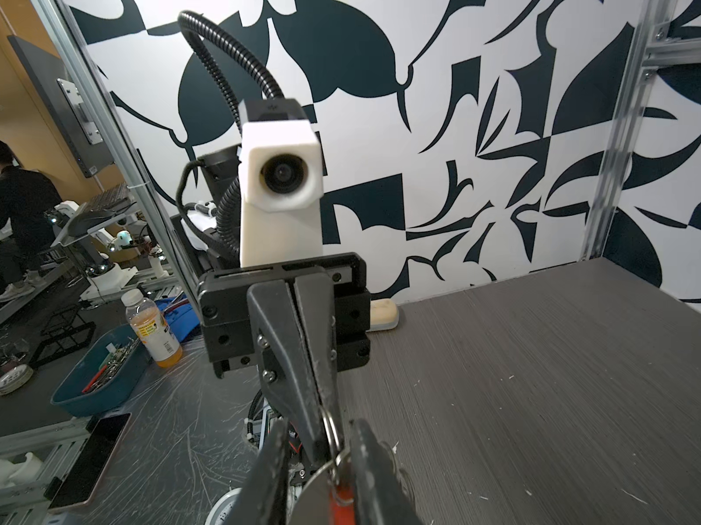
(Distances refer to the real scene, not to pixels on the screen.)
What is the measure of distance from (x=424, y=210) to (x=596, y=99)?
15.58 inches

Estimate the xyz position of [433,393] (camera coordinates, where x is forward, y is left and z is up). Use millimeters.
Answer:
(551, -146, -224)

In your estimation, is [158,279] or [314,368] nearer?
[314,368]

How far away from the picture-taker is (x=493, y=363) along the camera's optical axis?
1.918ft

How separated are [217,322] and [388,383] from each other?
491 mm

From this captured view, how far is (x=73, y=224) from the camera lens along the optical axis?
1.922ft

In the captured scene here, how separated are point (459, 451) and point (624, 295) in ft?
1.662

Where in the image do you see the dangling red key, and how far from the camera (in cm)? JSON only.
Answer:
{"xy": [341, 498], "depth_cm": 9.8}

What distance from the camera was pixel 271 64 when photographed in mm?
542

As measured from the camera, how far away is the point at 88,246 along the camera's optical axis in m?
0.999

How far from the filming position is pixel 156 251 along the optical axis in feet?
3.434

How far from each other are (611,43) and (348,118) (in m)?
0.520

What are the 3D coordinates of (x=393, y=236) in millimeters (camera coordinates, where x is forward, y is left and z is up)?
(754, -102, 61)

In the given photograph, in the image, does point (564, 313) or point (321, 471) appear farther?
point (564, 313)

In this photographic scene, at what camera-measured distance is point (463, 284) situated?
855 mm

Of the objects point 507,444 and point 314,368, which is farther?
point 507,444

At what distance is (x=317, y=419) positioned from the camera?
105 mm

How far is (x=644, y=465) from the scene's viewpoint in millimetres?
428

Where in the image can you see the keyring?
[333, 429]
